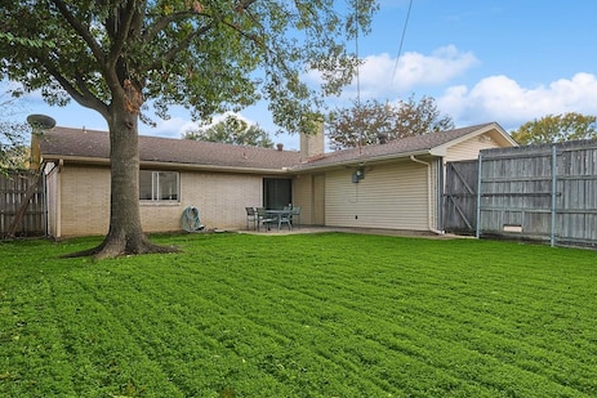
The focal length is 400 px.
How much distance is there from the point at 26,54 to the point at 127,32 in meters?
2.65

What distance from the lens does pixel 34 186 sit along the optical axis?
40.1 ft

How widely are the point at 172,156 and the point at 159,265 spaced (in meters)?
8.02

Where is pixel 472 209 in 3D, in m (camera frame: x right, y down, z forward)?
(4.79, 0.28, 10.74)

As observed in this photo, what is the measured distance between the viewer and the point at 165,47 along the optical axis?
1020 cm

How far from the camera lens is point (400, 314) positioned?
12.8 feet

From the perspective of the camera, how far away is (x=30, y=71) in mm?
9920

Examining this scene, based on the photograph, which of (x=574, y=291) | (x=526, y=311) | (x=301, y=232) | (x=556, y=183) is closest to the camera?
(x=526, y=311)

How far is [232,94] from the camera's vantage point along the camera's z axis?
1093 centimetres

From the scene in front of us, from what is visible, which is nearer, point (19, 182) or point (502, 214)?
point (502, 214)

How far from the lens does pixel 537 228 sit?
921 centimetres

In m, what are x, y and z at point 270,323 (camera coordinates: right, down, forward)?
(-0.25, 1.16, 3.76)

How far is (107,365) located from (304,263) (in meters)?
4.11

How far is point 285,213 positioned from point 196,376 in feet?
36.5

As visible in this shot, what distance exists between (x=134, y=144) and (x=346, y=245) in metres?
5.14

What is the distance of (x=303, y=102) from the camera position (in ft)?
37.3

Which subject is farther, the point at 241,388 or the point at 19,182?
the point at 19,182

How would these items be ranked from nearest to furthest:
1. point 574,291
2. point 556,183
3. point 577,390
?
point 577,390
point 574,291
point 556,183

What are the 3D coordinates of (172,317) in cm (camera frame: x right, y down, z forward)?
(-123, 116, 403)

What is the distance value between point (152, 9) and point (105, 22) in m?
1.59

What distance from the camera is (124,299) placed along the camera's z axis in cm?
475

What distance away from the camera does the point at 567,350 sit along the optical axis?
9.60ft

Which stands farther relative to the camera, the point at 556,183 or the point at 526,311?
the point at 556,183
